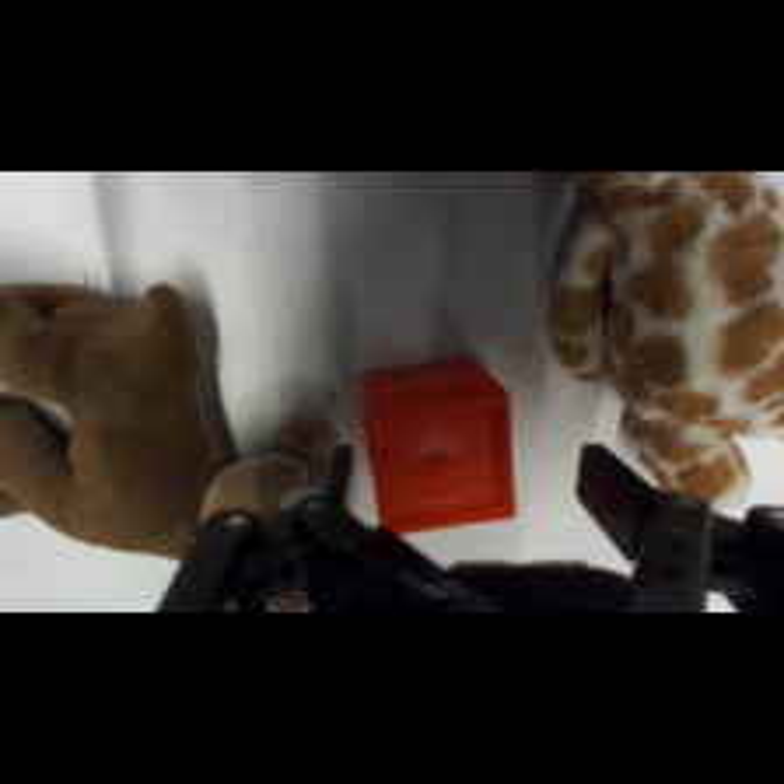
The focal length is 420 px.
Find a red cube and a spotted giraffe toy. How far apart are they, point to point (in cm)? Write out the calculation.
Red cube: at (439, 442), depth ≈ 16.7 cm
Spotted giraffe toy: at (684, 316), depth ≈ 15.0 cm
Offset across the image ≈ 9.7 cm
Depth offset = 16.7 − 15.0 = 1.7 cm
Straight-line distance = √(offset across the image² + depth offset²) = √(9.7² + 1.7²) = 9.8 cm
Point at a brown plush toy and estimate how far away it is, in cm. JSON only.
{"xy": [113, 421], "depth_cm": 16.3}
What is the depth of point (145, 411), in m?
0.167
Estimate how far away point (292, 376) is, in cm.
20.5
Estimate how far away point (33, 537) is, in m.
0.229
